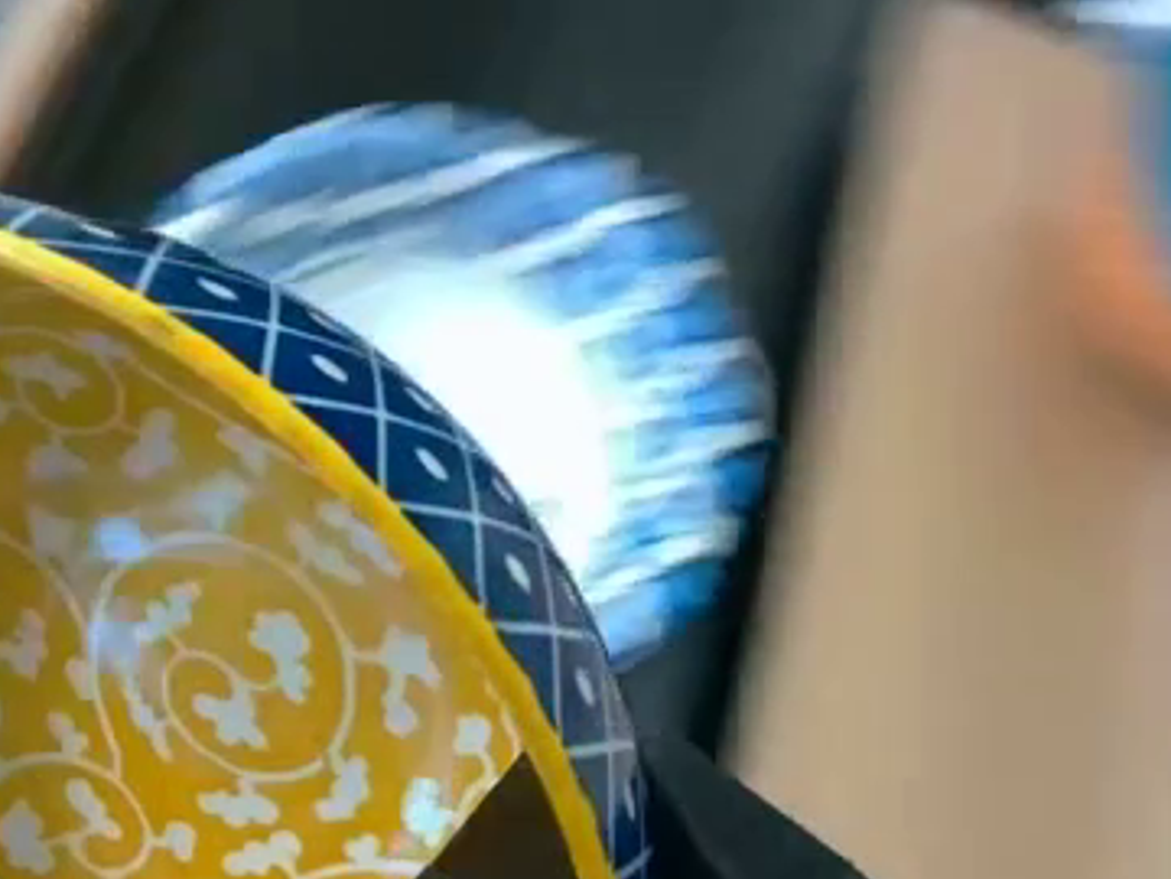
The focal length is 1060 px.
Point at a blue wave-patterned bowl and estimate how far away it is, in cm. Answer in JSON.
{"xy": [515, 262], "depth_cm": 34.4}
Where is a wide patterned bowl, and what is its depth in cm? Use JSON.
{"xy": [30, 636], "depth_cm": 13.3}
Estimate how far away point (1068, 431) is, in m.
0.324
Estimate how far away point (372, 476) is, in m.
0.072
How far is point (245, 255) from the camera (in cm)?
31.6
